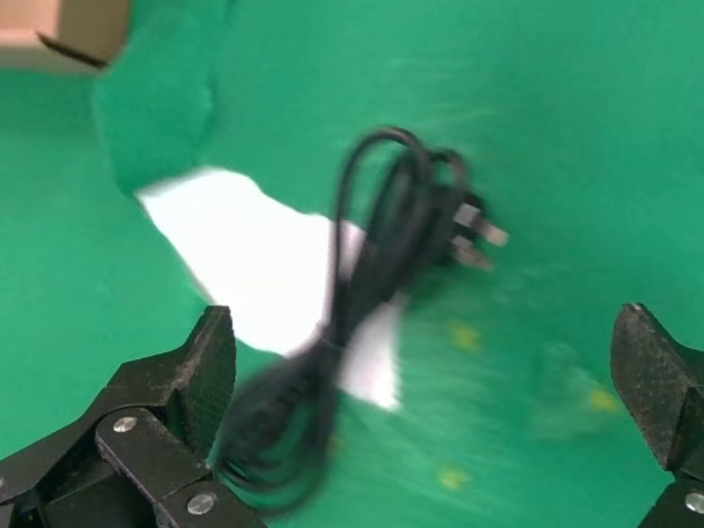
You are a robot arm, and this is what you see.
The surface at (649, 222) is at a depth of 262 mm.
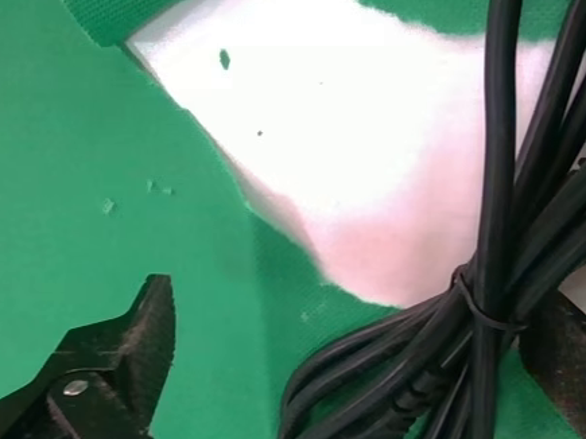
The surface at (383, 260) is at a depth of 179 mm.
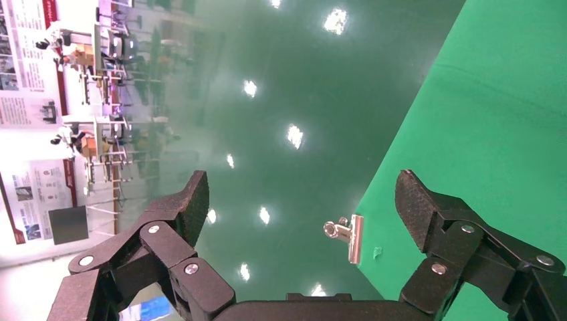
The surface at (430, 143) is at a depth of 339 mm.
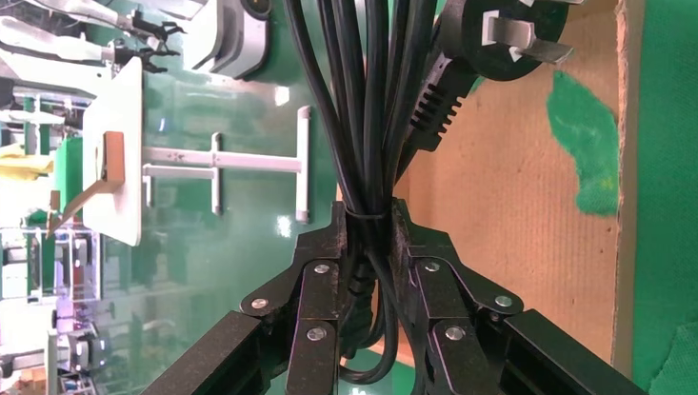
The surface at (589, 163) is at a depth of 263 mm.
